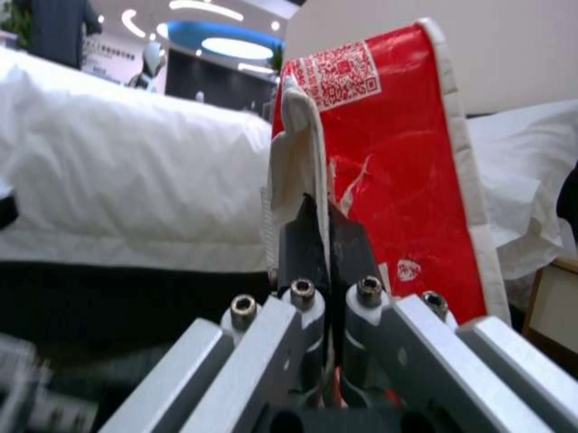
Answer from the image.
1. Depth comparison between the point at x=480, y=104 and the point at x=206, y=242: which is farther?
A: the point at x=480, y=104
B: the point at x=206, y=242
A
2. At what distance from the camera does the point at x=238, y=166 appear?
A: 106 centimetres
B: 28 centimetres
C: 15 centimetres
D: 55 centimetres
D
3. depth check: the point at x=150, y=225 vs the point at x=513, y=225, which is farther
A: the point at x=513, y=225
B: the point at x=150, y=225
A
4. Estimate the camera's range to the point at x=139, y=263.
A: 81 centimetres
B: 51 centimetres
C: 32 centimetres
B
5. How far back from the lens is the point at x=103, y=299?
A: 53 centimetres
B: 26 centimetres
A
